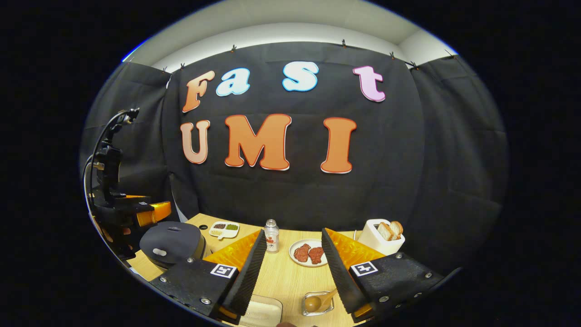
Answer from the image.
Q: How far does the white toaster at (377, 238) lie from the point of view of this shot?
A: Close to 39.9 centimetres.
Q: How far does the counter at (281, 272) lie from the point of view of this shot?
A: Close to 40.6 centimetres.
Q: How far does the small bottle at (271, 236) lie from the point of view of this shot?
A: Close to 50.4 centimetres.
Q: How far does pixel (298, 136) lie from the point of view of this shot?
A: Close to 67.4 centimetres.
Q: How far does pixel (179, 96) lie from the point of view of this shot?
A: Close to 67.2 centimetres.
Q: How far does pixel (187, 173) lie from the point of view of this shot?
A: Close to 77.3 centimetres.
